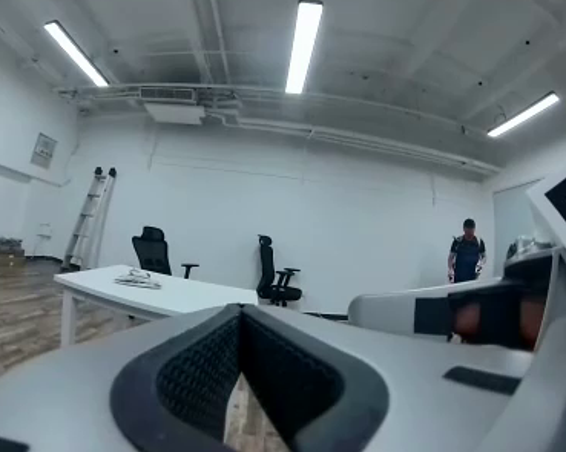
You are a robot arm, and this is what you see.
1. depth check: the spot at pixel (198, 2) vs the spot at pixel (229, 278), which is farther
the spot at pixel (229, 278)
2. Estimate the distance from the camera to the point seen at (167, 294). A rough figure will do.
~0.9 m
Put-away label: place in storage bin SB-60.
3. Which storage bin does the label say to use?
SB-60
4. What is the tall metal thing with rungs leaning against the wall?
A ladder
5. For this image, is the point seen at (137, 279) less than 0.61 m away from the camera? Reply YES or NO.
NO
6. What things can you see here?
Office chairs, a white table, a ladder, a person, ceiling lights
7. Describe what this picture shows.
A wide view of a white-walled room shows a white table, two black chairs, a leaning ladder and a person standing on the right, with gripper parts in the foreground.
